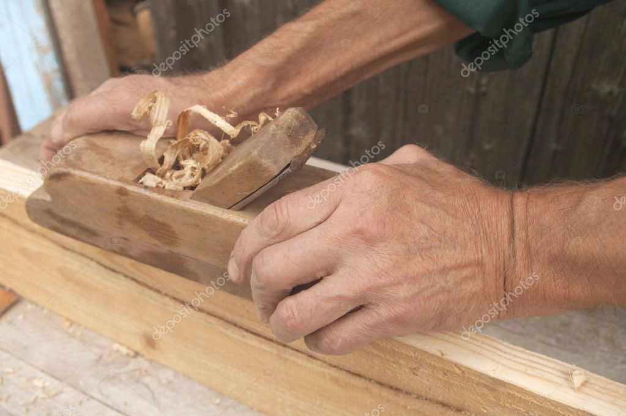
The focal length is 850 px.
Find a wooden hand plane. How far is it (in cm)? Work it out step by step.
Position in the image: (174, 216)
Opposite edges: (31, 218), (329, 170)
Apparent size = √((329 − 31)² + (218 − 170)²) = 302 px
Physical size ≈ 19.0 cm
Distance = focal length × physical size / apparent size = 850 × 19.0 / 302 = 53.5 cm
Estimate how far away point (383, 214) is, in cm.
47.3
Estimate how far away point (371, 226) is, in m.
0.47
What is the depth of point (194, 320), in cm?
58.5
